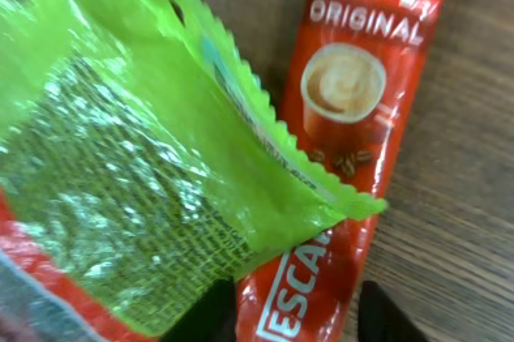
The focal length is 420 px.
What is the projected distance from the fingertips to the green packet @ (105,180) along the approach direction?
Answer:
Looks like 0.014m.
